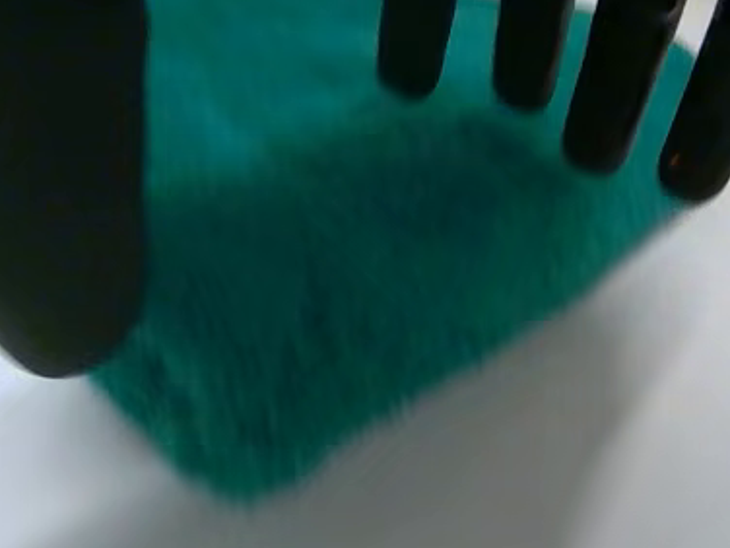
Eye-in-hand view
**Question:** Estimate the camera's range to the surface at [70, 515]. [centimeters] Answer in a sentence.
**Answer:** The surface at [70, 515] appears at a camera distance of 12.2cm.

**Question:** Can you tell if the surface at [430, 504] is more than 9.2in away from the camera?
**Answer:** Nope.

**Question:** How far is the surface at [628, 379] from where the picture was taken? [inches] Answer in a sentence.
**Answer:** The surface at [628, 379] sits 6.9in from the camera.

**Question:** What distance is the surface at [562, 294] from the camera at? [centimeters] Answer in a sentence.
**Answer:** The range from the camera to the surface at [562, 294] is 18.7cm.

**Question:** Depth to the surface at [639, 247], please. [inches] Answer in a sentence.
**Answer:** Relative to the camera, the surface at [639, 247] sits at a depth of 8.4in.

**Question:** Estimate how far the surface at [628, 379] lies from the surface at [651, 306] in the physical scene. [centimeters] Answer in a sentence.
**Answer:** Going straight from the surface at [651, 306] to the surface at [628, 379] covers 3.2cm.

